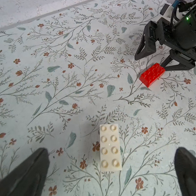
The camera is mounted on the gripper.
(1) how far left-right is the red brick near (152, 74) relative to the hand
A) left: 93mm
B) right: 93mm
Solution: B
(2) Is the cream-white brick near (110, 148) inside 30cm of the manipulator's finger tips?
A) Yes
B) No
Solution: A
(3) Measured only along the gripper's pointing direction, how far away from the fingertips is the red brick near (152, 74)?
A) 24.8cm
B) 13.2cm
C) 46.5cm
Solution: A
